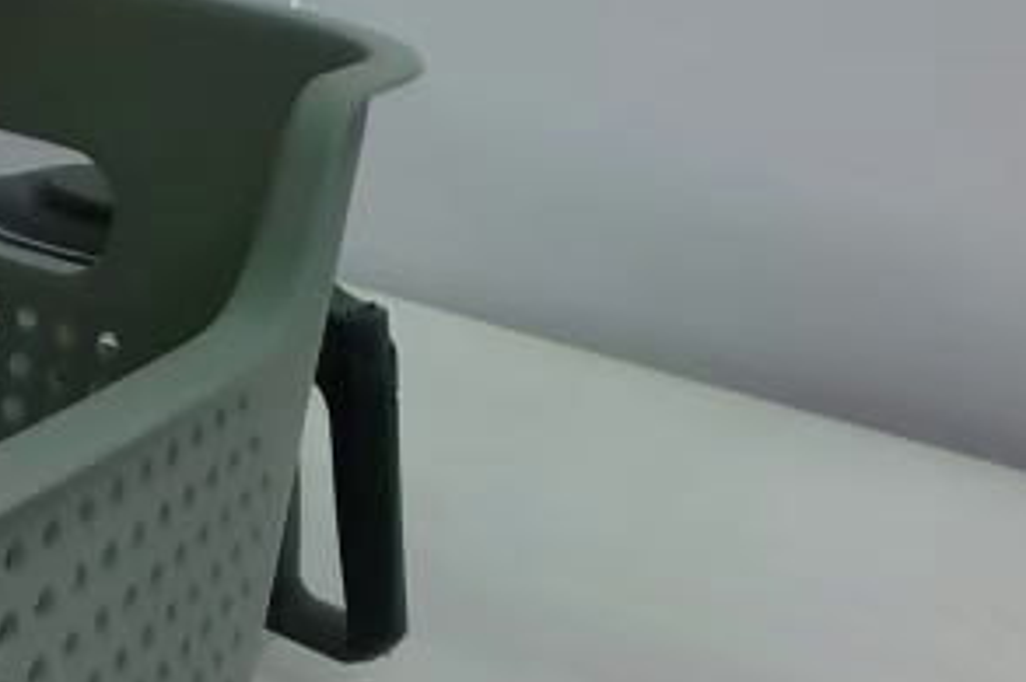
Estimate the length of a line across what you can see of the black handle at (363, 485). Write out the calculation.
Real span ≈ 8.2 cm
Opposite edges: (329, 656), (391, 347)
Span in pixels = √((391 - 329)² + (656 - 347)²) = 315 px
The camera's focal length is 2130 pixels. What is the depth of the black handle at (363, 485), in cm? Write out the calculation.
Distance from the camera = focal length × real span / span in pixels = 2130 × 8.2 / 315 = 55.4 cm
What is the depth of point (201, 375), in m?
0.307
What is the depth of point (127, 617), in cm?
31.9
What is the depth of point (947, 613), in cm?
69.0
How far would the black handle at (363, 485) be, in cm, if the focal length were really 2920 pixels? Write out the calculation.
Distance from the camera = focal length × real span / span in pixels = 2920 × 8.2 / 315 = 76.0 cm
